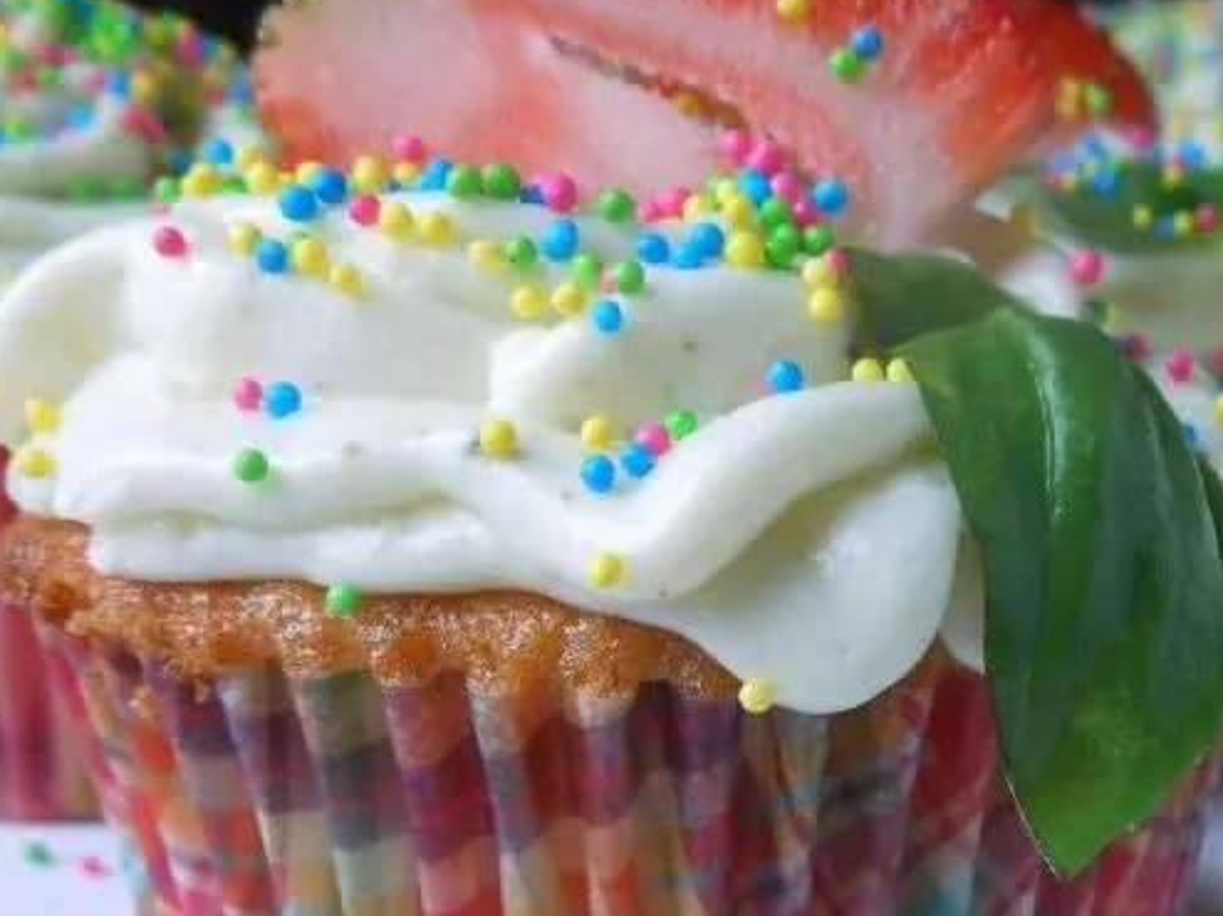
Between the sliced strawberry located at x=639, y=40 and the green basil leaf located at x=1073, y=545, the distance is 47 millimetres.
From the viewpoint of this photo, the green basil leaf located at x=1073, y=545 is 200 millimetres away.
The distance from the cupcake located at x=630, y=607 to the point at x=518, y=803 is 16 millimetres.
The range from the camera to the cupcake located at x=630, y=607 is 197 millimetres.
